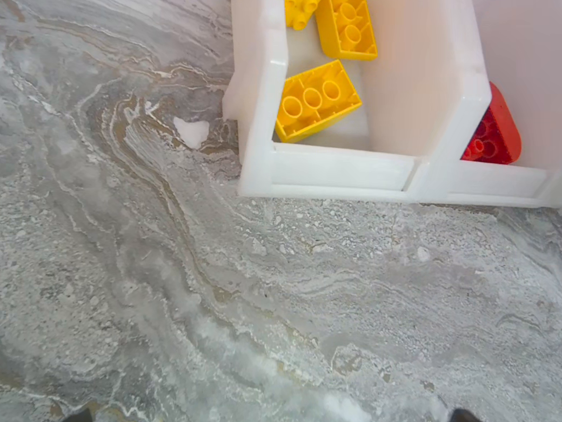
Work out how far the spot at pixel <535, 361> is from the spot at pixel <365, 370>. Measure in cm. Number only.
15
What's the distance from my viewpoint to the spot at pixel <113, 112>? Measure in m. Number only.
0.20
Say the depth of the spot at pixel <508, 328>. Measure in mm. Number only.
279
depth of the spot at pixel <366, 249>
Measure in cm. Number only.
25
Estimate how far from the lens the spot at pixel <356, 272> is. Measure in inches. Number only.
9
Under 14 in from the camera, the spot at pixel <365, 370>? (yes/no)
Yes.
